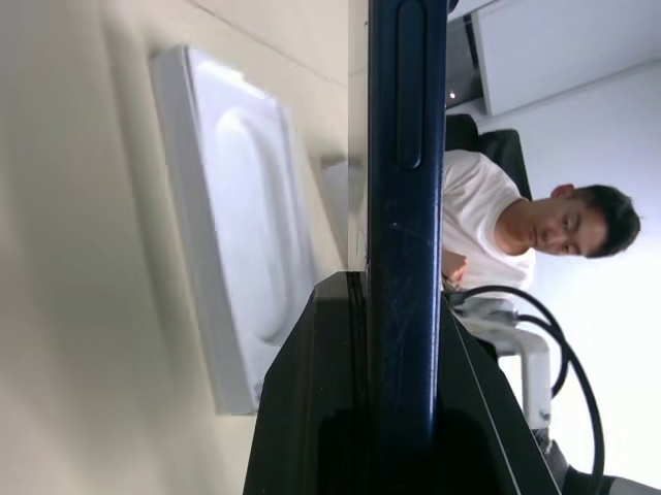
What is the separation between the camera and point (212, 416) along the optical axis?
18.7 cm

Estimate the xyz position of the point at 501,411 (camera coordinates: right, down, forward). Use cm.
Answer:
(2.6, 2.5, 6.2)

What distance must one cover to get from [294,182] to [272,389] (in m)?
0.24

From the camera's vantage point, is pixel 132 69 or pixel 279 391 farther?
pixel 132 69

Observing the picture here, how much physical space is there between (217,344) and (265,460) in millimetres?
153

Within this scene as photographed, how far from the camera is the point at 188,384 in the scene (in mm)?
180

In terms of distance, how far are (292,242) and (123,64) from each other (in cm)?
14.2

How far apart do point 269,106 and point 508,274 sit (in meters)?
0.84

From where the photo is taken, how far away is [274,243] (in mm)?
267

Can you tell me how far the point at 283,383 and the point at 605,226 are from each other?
1.03 m

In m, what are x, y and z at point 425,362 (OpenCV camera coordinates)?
(0.013, 0.016, 0.057)

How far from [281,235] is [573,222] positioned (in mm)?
853

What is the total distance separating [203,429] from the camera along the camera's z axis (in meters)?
0.18

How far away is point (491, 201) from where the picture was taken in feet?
3.15

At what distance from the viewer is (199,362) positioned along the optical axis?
189 millimetres

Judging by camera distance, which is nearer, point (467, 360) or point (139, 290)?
point (467, 360)

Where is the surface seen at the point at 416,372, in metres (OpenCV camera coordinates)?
(0.012, 0.018, 0.057)

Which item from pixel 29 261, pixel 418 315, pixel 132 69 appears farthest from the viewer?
pixel 132 69

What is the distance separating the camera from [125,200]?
17.7 cm

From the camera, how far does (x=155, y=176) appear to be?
0.639ft

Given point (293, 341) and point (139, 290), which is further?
point (139, 290)

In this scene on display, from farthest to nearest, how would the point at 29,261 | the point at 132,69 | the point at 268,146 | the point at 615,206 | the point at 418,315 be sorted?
the point at 615,206 → the point at 268,146 → the point at 132,69 → the point at 29,261 → the point at 418,315

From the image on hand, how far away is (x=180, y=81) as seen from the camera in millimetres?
209
